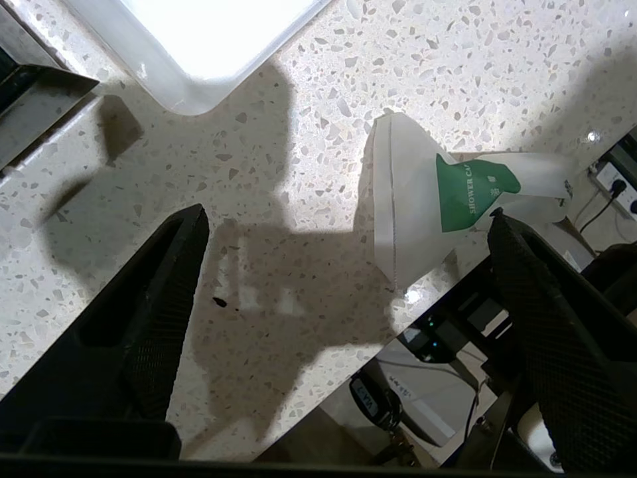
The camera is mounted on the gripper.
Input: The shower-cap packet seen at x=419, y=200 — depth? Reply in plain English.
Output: It's 0.151 meters away.
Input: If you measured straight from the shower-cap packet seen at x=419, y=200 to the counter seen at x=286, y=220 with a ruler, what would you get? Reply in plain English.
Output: Looks like 0.056 meters.
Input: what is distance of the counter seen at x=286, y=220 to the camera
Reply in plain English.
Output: It's 0.179 meters away.
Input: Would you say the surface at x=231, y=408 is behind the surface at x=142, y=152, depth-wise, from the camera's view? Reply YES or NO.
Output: YES
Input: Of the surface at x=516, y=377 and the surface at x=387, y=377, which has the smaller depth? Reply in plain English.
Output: It looks like the surface at x=516, y=377 is nearer.
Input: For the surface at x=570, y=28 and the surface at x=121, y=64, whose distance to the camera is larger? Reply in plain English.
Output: It would be the surface at x=570, y=28.
